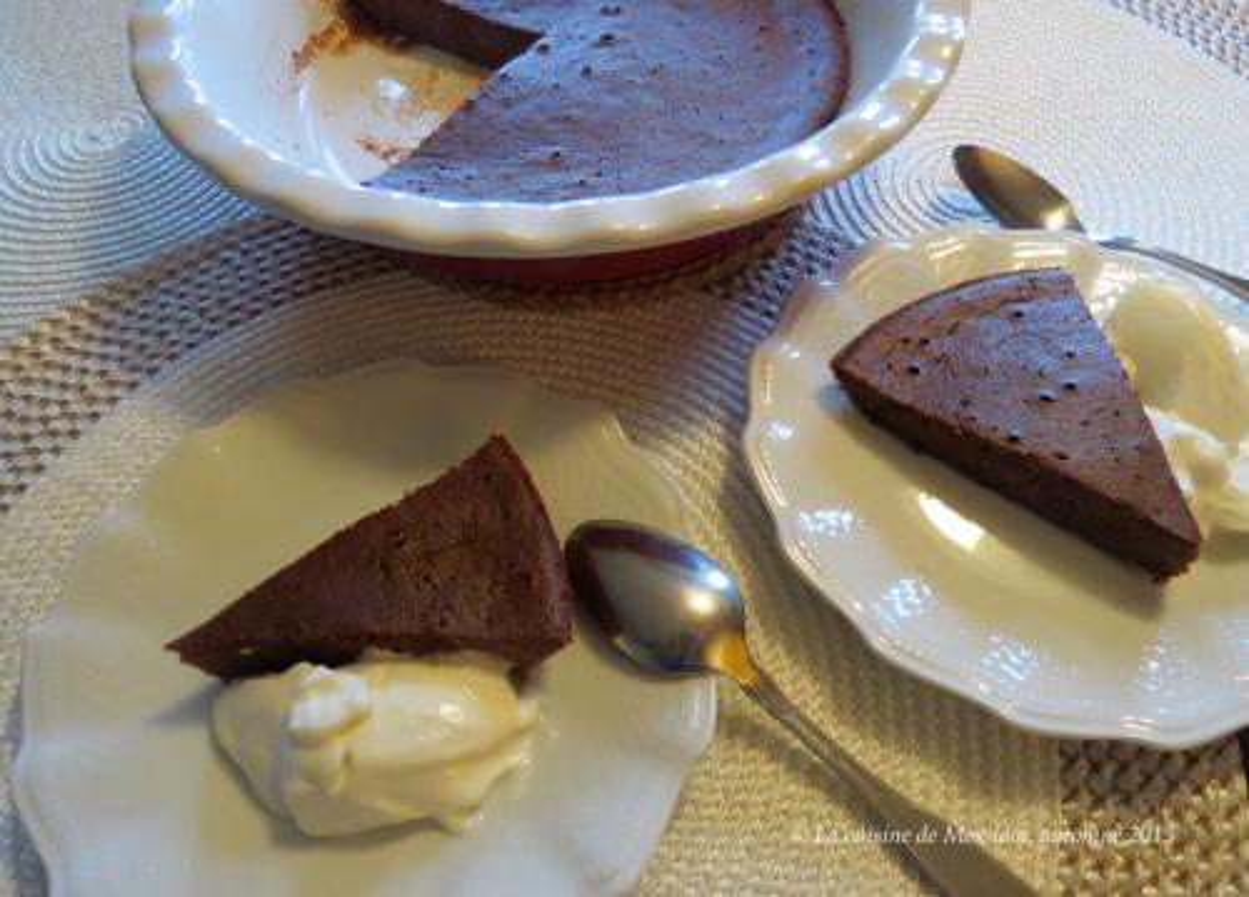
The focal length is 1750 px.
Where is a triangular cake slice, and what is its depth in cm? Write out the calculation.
Position in the image: (408, 583)
Opposite edges: (178, 653), (553, 538)
Size in pixels = √((553 - 178)² + (653 - 538)²) = 392 px
Physical size ≈ 10.6 cm
Distance from the camera = focal length · physical size / size in pixels = 1750 · 10.6 / 392 = 47.3 cm
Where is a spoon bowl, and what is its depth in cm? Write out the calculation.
Position in the image: (658, 598)
Opposite edges: (568, 538), (740, 670)
Size in pixels = √((740 - 568)² + (670 - 538)²) = 217 px
Physical size ≈ 6.0 cm
Distance from the camera = focal length · physical size / size in pixels = 1750 · 6.0 / 217 = 48.4 cm
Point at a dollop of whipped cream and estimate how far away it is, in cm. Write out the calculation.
Position in the image: (375, 738)
Opposite edges: (221, 745), (530, 730)
Size in pixels = √((530 - 221)² + (745 - 730)²) = 309 px
Physical size ≈ 7.9 cm
Distance from the camera = focal length · physical size / size in pixels = 1750 · 7.9 / 309 = 44.7 cm
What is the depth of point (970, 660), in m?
0.470
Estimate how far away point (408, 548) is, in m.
0.487
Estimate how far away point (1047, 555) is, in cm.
50.3
